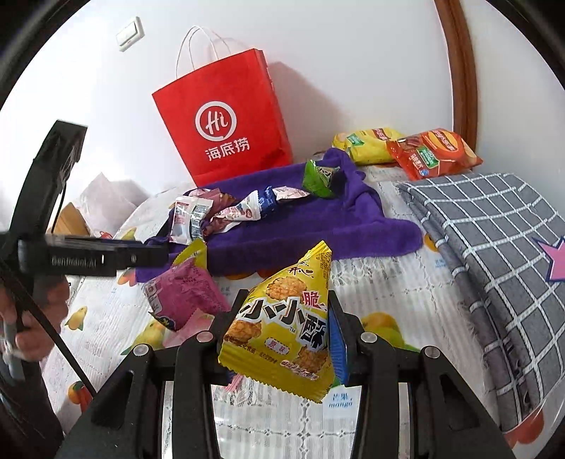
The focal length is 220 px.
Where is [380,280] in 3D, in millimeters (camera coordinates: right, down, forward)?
(95, 41, 202)

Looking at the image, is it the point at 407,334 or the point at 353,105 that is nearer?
the point at 407,334

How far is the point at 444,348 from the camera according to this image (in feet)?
0.419

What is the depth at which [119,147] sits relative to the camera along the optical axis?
0.494 metres

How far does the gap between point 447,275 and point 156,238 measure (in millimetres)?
400

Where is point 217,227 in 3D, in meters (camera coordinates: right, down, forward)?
(-0.106, -0.019, 0.324)

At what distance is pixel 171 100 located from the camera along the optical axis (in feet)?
1.042

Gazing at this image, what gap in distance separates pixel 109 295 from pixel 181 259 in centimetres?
21.4

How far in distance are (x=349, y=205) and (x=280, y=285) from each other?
0.218 meters

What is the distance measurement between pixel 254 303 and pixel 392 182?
13.12 inches

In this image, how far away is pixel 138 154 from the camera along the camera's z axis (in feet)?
1.693

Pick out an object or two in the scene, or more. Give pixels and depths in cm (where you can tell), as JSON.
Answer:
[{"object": "yellow triangular snack packet", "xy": [283, 339], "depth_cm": 7.7}, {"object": "yellow chip bag", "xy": [371, 145], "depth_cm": 37.2}, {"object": "grey checked cloth", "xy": [494, 247]}]

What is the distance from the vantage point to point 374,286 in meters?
0.199

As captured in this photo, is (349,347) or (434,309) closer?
(349,347)

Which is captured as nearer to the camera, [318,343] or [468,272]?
[318,343]

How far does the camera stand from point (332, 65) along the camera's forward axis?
36.2 centimetres

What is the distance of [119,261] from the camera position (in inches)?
4.55

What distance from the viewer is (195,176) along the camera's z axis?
17.83 inches
